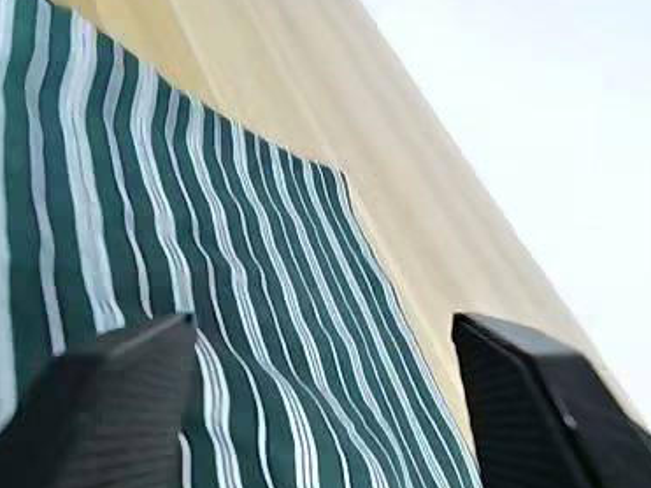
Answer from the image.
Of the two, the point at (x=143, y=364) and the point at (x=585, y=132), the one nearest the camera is the point at (x=143, y=364).
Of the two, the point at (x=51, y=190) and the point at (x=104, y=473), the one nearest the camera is the point at (x=104, y=473).
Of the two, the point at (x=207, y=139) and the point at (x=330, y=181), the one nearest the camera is the point at (x=207, y=139).
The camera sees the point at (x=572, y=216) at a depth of 636 millimeters.
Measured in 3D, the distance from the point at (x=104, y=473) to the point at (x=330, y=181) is 346 millimeters.
